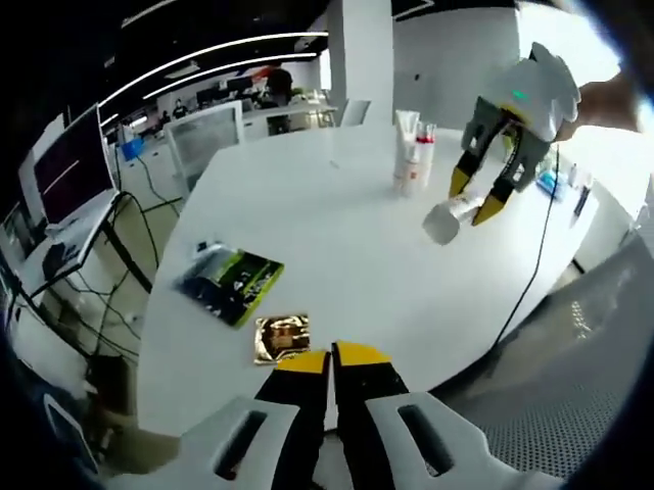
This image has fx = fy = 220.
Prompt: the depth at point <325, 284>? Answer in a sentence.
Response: The camera is 283 millimetres from point <325, 284>.

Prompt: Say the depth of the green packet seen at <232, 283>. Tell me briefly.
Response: 283 millimetres, roughly.

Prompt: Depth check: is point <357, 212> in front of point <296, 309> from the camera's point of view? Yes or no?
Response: No.

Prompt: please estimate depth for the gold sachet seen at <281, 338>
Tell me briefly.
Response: Estimated at 225 millimetres.

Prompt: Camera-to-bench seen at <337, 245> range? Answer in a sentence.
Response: It's about 338 millimetres away.

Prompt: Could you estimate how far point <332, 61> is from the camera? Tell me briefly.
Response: Maybe 2213 millimetres.

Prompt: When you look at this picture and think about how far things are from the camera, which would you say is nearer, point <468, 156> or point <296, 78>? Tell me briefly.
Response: Looks like point <468, 156>.

